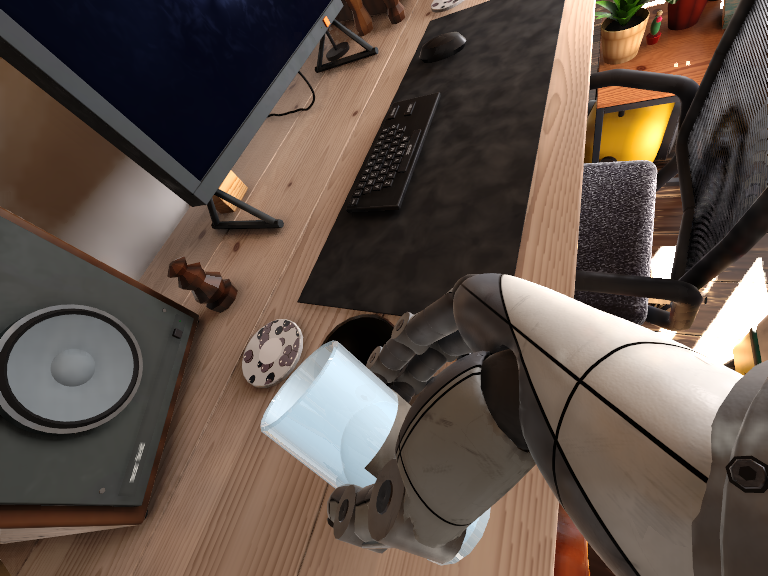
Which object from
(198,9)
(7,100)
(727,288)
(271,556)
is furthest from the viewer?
(727,288)

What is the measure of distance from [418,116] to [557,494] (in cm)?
71.5

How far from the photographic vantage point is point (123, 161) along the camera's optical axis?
849 mm

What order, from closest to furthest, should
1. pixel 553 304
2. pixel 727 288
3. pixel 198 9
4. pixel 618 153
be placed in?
pixel 553 304
pixel 198 9
pixel 727 288
pixel 618 153

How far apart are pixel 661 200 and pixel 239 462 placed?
1.533m

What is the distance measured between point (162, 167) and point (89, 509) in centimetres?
48.8

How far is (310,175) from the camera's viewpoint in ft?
2.478

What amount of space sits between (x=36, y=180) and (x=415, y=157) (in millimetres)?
797

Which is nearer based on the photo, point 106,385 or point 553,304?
point 553,304

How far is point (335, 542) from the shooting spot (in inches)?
13.97

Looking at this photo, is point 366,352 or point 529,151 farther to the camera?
point 529,151

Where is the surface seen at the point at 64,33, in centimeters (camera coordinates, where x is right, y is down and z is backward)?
(-43.1, -34.3, -45.8)

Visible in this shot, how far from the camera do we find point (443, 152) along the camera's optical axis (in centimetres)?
60.4

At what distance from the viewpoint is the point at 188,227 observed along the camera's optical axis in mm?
868

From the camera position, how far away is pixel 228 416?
499 millimetres

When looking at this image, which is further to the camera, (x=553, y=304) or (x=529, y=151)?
(x=529, y=151)

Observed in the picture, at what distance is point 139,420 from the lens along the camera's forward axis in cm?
48.0

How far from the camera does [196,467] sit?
47.5 cm

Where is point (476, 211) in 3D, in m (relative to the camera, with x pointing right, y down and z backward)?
(0.137, -0.113, -0.503)

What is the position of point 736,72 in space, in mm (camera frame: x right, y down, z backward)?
(573, -350, -552)

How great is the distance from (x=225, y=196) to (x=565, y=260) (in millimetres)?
599

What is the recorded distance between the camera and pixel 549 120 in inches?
21.37

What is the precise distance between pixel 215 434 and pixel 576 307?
0.543m
